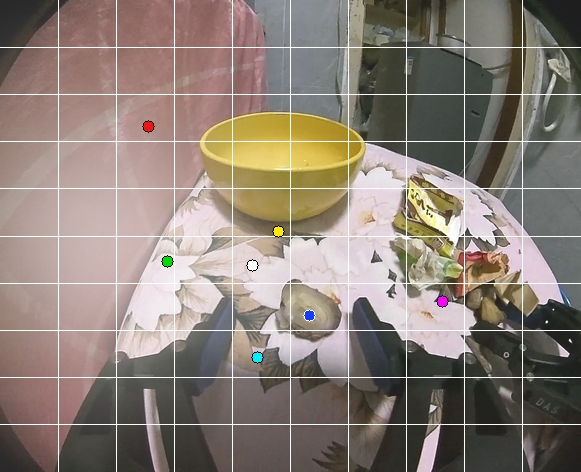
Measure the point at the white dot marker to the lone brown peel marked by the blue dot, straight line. 5.5 centimeters
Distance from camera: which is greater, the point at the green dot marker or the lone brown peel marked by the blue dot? the point at the green dot marker
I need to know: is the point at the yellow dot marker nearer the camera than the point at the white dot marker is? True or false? false
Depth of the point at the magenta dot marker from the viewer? 14.0 centimeters
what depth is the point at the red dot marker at 11.6 centimeters
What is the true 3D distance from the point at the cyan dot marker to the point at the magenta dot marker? 14.1 centimeters
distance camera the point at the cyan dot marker 10.4 centimeters
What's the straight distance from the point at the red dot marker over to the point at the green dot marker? 9.8 centimeters
